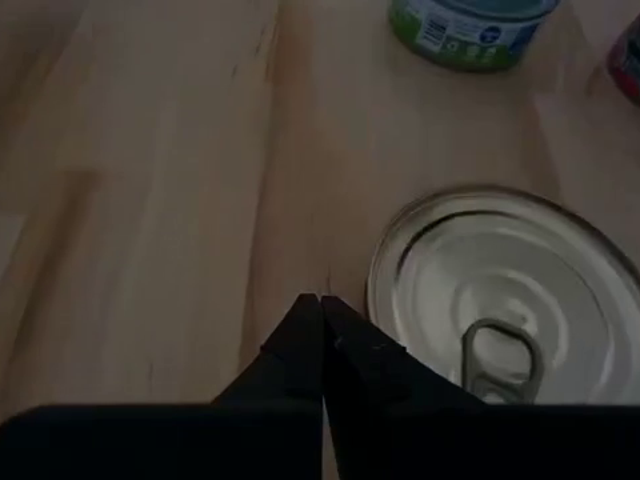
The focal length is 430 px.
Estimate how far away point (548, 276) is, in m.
0.180
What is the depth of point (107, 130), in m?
0.202
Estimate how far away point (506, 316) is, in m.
0.170
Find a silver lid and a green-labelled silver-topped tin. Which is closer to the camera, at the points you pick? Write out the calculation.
Silver lid: at (487, 255), depth ≈ 18.4 cm
Green-labelled silver-topped tin: at (472, 35), depth ≈ 21.9 cm
Comparison: 18.4 < 21.9
Closer to the camera: silver lid
